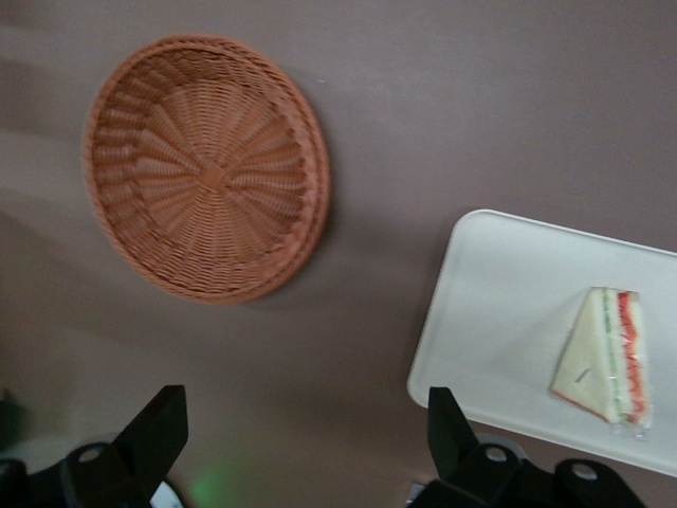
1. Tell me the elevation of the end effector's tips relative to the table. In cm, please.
34.2 centimeters
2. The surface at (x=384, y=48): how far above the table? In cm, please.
0.0 centimeters
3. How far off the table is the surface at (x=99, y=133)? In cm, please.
4.9 centimeters
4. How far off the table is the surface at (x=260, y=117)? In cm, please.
1.5 centimeters
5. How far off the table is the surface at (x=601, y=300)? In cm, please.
1.6 centimeters
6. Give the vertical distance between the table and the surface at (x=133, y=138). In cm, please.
1.9 centimeters
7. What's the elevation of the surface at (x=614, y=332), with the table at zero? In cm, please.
4.2 centimeters
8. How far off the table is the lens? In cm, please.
48.2 centimeters
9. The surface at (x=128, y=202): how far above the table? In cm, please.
2.4 centimeters
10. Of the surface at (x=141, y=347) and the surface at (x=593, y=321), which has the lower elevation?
the surface at (x=141, y=347)
